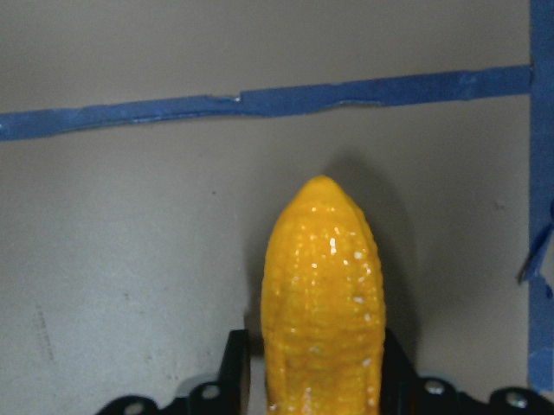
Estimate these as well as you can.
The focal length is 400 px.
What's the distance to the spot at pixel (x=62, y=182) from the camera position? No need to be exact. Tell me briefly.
Approximately 0.15 m.
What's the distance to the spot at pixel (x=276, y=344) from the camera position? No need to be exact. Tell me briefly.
Approximately 0.12 m.
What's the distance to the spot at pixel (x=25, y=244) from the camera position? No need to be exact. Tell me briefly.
Approximately 0.15 m.
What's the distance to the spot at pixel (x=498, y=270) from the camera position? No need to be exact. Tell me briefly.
Approximately 0.15 m.
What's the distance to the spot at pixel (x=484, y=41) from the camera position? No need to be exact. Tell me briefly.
Approximately 0.14 m.
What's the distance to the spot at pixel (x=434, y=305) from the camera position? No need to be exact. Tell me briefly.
Approximately 0.15 m.
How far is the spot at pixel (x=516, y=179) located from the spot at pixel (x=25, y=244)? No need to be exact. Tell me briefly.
Around 0.18 m.
